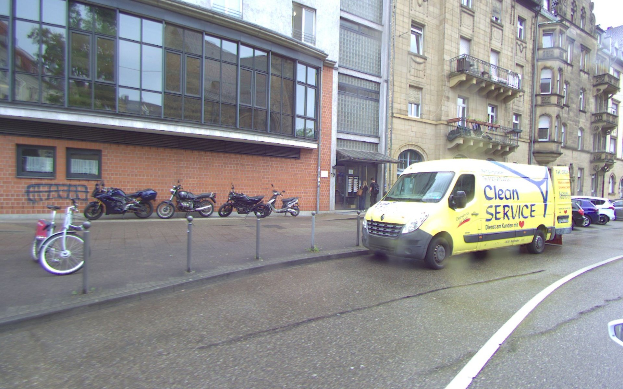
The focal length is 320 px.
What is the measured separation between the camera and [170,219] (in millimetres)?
10706

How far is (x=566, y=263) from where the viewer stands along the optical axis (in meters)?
7.12

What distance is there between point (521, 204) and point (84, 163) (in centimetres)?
1391

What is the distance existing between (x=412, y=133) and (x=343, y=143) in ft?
15.8

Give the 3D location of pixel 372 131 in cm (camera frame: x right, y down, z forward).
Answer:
(326, -354, 1791)

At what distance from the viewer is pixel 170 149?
12300 millimetres

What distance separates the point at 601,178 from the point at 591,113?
291 inches

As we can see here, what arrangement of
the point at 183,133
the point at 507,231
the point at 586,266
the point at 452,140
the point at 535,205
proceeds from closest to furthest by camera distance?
the point at 586,266 < the point at 507,231 < the point at 535,205 < the point at 183,133 < the point at 452,140

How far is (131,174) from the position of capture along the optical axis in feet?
38.4

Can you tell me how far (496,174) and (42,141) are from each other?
13766 mm

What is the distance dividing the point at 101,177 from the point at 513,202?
13009mm

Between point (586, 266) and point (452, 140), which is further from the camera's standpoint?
point (452, 140)

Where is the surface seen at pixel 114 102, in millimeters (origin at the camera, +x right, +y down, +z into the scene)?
(-6490, -2953, 10385)

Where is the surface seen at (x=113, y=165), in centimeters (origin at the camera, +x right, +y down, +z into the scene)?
(-713, -109, 1137)

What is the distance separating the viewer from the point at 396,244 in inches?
267

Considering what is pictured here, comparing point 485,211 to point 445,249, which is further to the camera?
point 485,211

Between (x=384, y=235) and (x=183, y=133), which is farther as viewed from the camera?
(x=183, y=133)

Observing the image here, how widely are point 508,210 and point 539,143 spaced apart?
888 inches

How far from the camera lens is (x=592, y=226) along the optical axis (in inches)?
619

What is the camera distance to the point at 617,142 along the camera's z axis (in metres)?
36.0

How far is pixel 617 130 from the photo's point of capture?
35.9 meters

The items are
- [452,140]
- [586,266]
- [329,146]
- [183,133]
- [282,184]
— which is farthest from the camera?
[452,140]

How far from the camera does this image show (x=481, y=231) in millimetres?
7538
